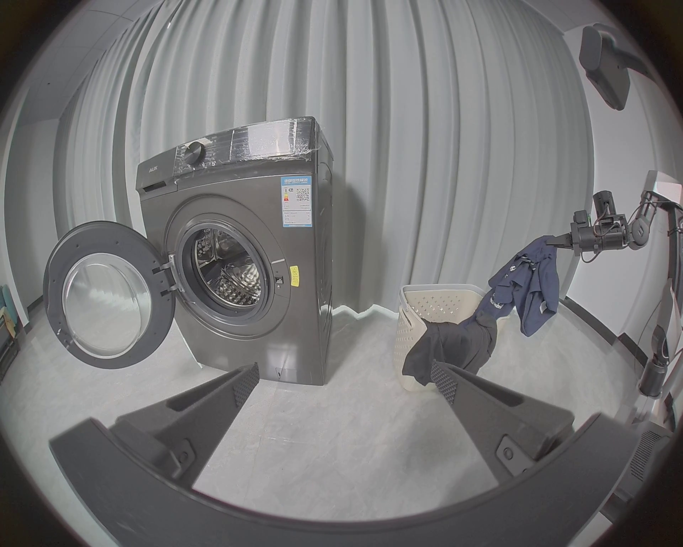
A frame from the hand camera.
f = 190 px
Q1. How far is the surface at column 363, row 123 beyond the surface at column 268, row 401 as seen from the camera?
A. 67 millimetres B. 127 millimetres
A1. B

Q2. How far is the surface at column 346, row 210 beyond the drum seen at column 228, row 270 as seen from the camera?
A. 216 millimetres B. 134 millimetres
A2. B

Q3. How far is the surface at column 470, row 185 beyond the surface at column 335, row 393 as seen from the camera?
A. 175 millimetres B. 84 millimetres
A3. A

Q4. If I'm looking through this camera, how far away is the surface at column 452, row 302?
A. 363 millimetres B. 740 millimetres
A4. B

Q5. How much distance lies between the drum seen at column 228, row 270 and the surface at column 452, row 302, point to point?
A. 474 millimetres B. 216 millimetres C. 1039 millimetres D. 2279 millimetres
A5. C

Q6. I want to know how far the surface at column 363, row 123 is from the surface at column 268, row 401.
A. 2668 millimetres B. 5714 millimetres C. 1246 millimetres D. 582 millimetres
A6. C

